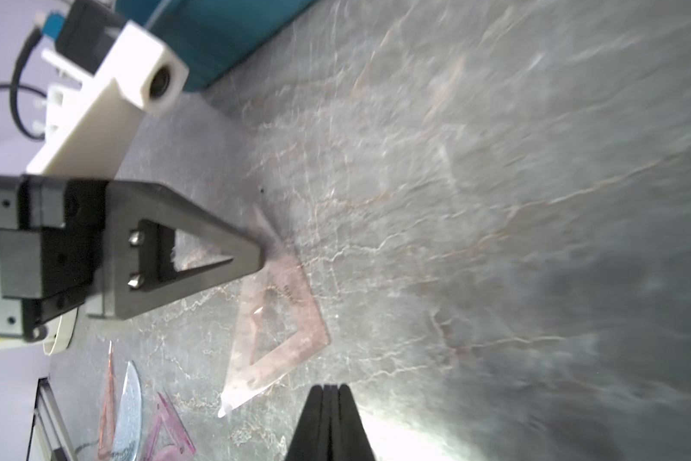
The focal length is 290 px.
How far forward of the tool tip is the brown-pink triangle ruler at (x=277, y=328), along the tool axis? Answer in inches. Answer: 2.9 inches
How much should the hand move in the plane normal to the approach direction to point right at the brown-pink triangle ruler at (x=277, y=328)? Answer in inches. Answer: Left: 1.2 inches, then down: 1.5 inches
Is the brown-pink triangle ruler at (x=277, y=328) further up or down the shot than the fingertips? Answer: Up
